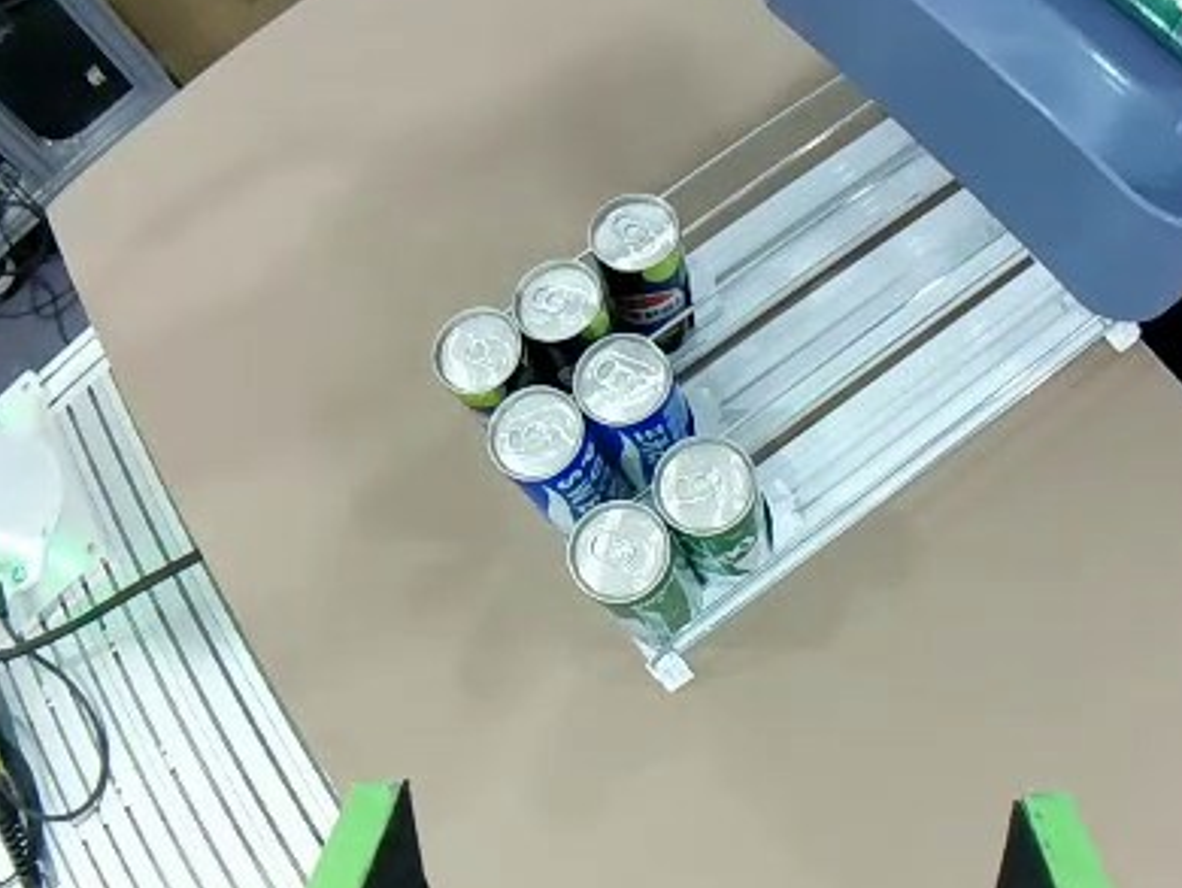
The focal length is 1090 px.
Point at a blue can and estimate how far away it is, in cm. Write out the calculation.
Pixel: (628, 395)
Endpoints: (598, 429), (675, 376)
Size in the image = √((675 − 598)² + (429 − 376)²) = 93 px
Actual size ≈ 4.8 cm
Distance from the camera = focal length × actual size / size in the image = 1090 × 4.8 / 93 = 56.3 cm
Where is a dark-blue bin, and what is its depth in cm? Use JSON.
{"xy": [1035, 134], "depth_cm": 39.1}
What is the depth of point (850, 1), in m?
0.443
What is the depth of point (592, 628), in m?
0.676
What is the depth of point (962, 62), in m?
0.400
